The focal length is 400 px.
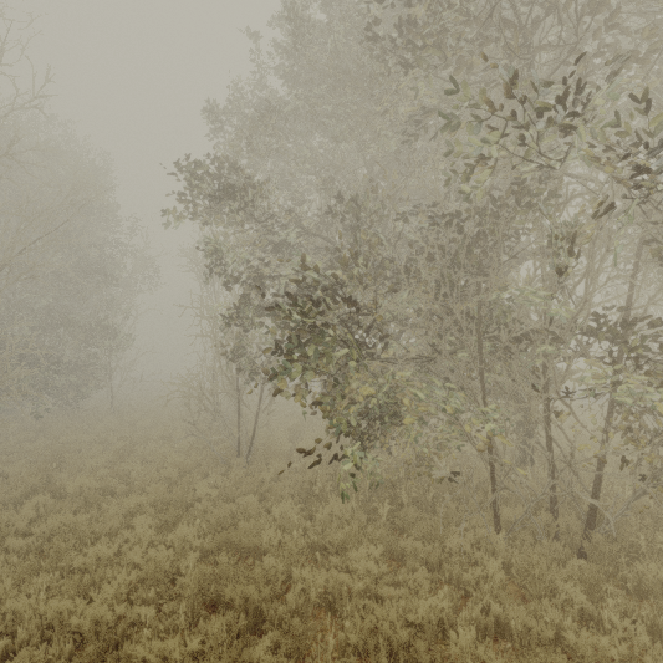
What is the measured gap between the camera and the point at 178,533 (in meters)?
6.90

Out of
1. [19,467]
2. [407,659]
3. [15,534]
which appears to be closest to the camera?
[407,659]

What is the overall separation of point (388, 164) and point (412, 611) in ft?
36.5

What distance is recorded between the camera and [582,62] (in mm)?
6905

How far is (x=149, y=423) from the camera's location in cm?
1898

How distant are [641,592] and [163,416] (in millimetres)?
19820

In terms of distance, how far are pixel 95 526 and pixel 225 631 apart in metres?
4.58

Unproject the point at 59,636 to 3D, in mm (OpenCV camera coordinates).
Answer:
(-3361, 3768, 5065)

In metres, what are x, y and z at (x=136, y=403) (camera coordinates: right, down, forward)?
(-12.37, 4.57, 25.71)

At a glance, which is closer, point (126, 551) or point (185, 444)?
point (126, 551)

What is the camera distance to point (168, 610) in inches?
217

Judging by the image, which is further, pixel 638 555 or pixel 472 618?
pixel 638 555

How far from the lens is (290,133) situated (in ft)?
41.6

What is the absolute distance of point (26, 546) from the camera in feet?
24.2

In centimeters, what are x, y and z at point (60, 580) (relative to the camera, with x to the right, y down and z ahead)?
(-419, 385, 633)

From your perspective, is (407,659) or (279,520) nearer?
(407,659)

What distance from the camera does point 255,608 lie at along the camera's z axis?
5.41m

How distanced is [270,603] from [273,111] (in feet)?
34.2

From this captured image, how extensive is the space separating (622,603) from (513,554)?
1.66 m

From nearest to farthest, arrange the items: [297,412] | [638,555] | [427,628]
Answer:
[427,628], [638,555], [297,412]

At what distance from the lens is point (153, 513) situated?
787 centimetres

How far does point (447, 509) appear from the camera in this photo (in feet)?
26.6

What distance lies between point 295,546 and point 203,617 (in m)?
1.62
